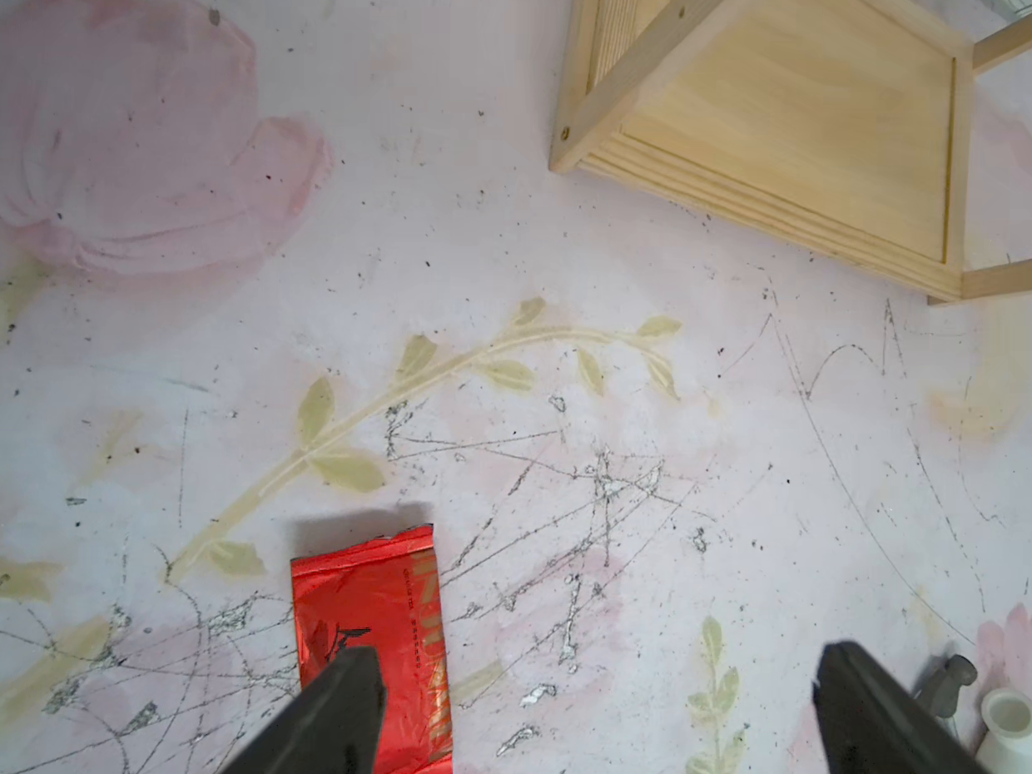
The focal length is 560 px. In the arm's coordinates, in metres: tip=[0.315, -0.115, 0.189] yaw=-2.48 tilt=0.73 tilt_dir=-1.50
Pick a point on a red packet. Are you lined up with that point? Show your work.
Red packet: pixel (363, 589)
Spot straight below the gripper: (431, 530)
Error right in the picture ≈ -0.026 m
Error up in the picture ≈ -0.019 m
Picture right, in the arm's axes = (cos(yaw), sin(yaw)) = (cos(-2.48), sin(-2.48)) = (-0.789, -0.614)
Picture up, in the arm's axes = (-sin(yaw), cos(yaw)) = (0.614, -0.789)
Move = error right × picture right + error up × picture up = -0.026 × (-0.789, -0.614) + (-0.019) × (0.614, -0.789) = (0.009, 0.031) m
Target = tip + move = (0.315, -0.115) + (0.009, 0.031) = (0.324, -0.084) m
Distance to move = √(0.009² + 0.031²) = 0.032 m
Lined up (within 0.02 m)? 0.032 ≥ 0.02, so no
